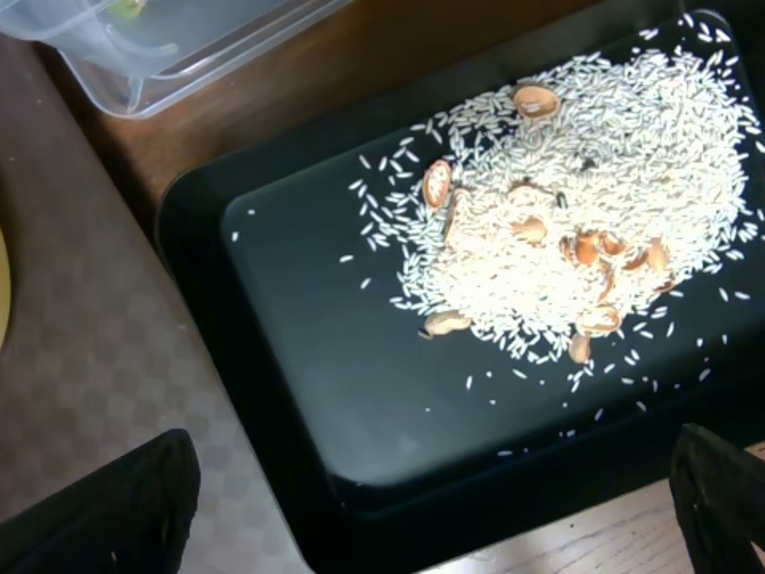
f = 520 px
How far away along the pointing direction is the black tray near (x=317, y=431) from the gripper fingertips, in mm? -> 124 millimeters
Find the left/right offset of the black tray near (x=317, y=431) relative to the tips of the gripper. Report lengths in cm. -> 5.2 centimeters to the left
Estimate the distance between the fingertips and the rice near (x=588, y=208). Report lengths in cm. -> 17.1 centimeters
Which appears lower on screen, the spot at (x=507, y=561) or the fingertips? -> the spot at (x=507, y=561)
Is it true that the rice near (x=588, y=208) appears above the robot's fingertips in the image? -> yes
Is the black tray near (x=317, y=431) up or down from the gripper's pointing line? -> down
